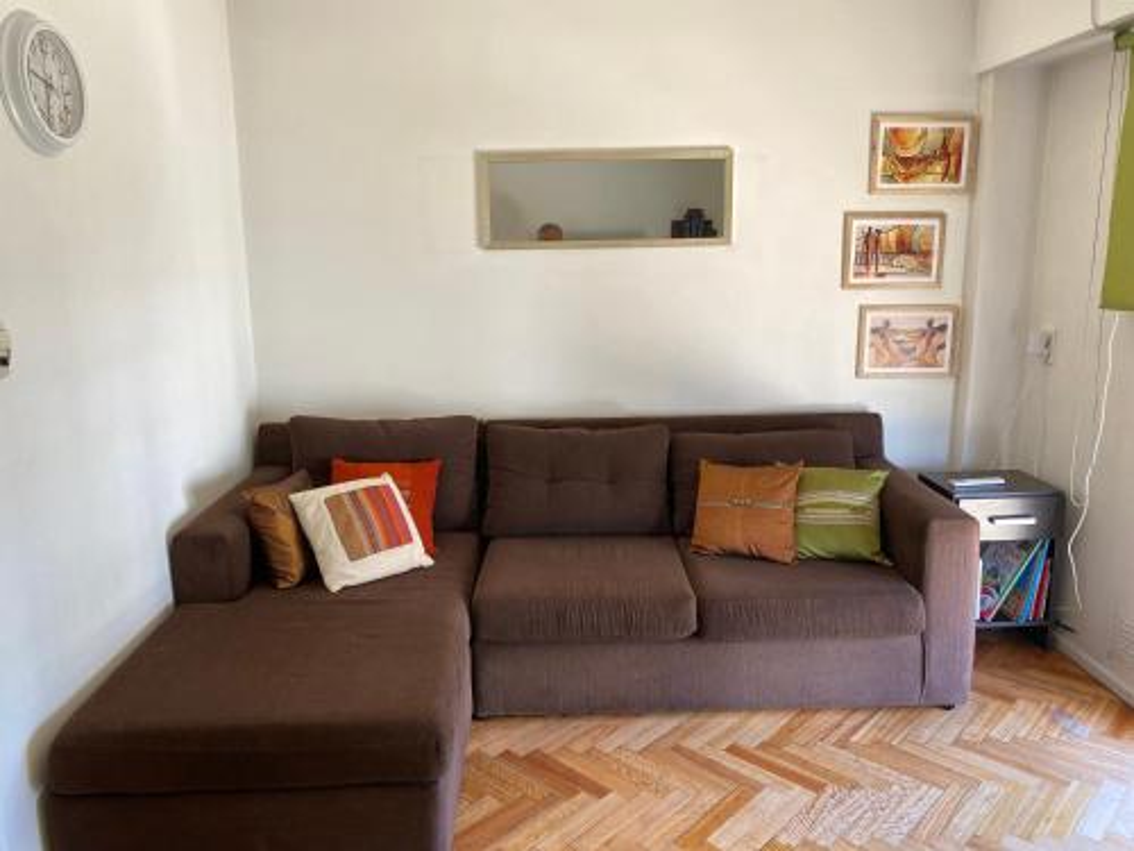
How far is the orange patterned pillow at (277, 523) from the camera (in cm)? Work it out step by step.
Opposite edges: (287, 477), (286, 589)
True size ≈ 34.8 cm
Size in the image = sqrt((287 - 286)^2 + (589 - 477)^2) = 112 px
Focal length ≈ 830 px
Depth = focal length * true size / size in the image = 830 * 34.8 / 112 = 257.9 cm
